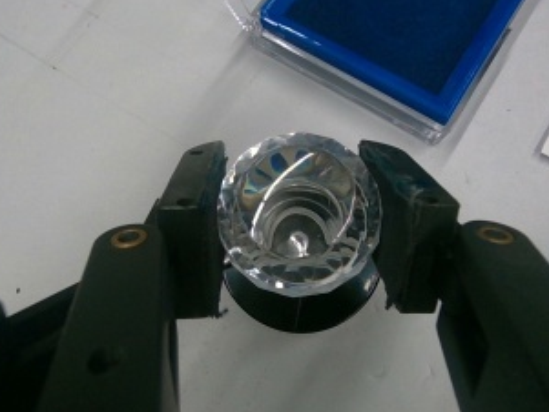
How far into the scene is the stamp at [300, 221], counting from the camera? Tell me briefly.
From the lens, the stamp at [300, 221] is about 4.0 in away.

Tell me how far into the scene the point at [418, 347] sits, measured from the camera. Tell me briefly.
In camera coordinates, the point at [418, 347] has a depth of 5.4 in.

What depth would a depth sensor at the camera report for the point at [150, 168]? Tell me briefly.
Relative to the camera, the point at [150, 168] sits at a depth of 6.2 in.

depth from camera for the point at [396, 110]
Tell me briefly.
From the lens, the point at [396, 110] is about 5.8 in away.

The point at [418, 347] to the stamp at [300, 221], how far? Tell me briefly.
The distance of the point at [418, 347] from the stamp at [300, 221] is about 2.8 in.

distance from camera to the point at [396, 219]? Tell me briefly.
In camera coordinates, the point at [396, 219] has a depth of 3.5 in.

